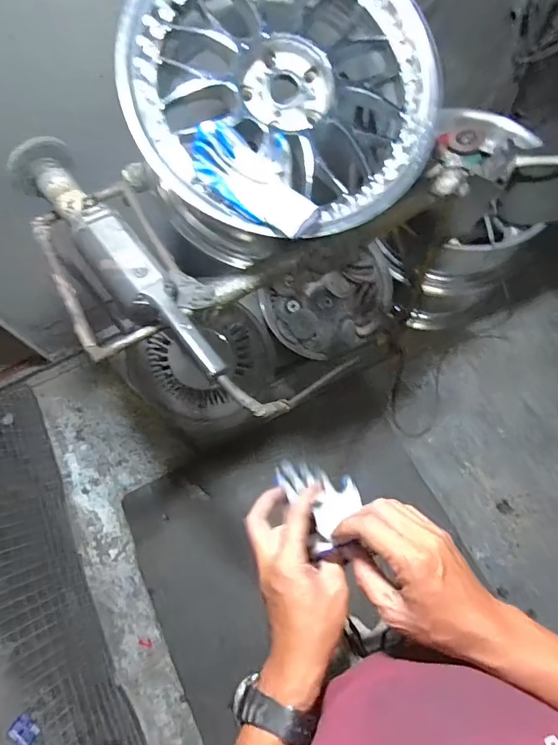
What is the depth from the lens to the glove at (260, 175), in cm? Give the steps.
Edge pixels: (193, 134), (310, 226)
Actual span across the line of sight ≈ 21.5 cm
Span in pixels = √((310 − 193)² + (226 − 134)²) = 149 px
Focal length ≈ 450 px
Depth = focal length × actual span ÷ span in pixels = 450 × 21.5 ÷ 149 = 64.9 cm
